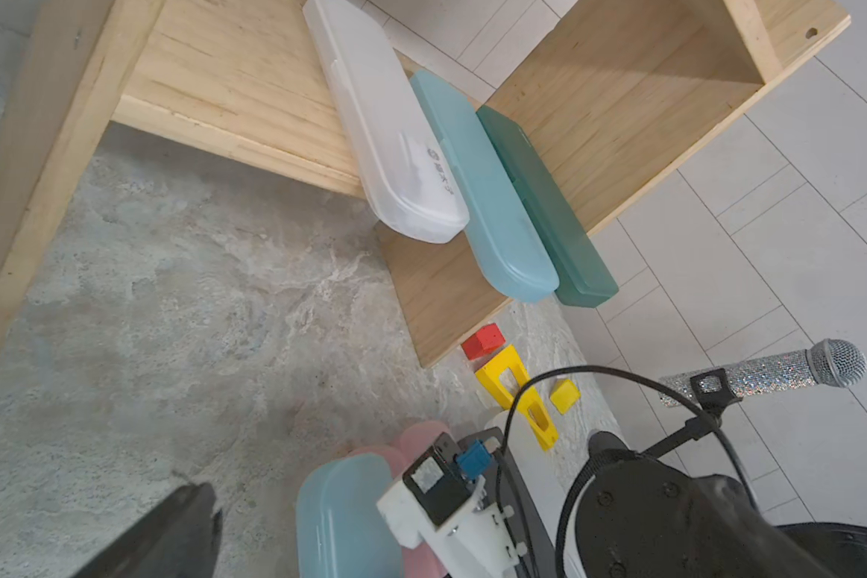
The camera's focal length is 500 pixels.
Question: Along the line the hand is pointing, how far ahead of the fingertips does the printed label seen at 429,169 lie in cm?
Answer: Moving straight along its axis, the tool tip reaches the level of the printed label seen at 429,169 after 22.5 cm.

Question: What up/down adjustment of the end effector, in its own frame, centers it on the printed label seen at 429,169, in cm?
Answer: The gripper's vertical error to the printed label seen at 429,169, expressed in its own frame, is 2.7 cm down.

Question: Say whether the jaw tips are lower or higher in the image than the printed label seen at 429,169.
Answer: In the image, the jaw tips appear lower than the printed label seen at 429,169.

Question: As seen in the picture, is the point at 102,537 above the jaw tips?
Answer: No.

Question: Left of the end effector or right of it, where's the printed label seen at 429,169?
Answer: To center on the printed label seen at 429,169, the arm must translate left.

